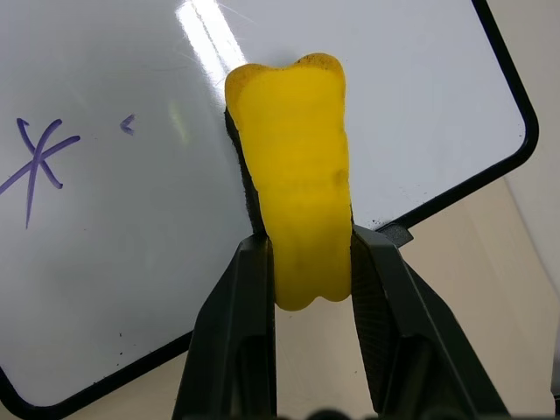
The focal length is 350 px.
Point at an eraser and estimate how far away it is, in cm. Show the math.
Location: (295, 201)
Edge pixels: (282, 67), (319, 296)
Apparent size = √((319 − 282)² + (296 − 67)²) = 232 px
True size ≈ 6.1 cm
Depth = focal length × true size ÷ apparent size = 350 × 6.1 ÷ 232 = 9.2 cm
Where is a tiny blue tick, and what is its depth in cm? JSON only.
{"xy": [124, 125], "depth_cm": 11.1}
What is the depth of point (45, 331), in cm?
10.9
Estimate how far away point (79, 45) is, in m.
0.108
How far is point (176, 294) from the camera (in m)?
0.113
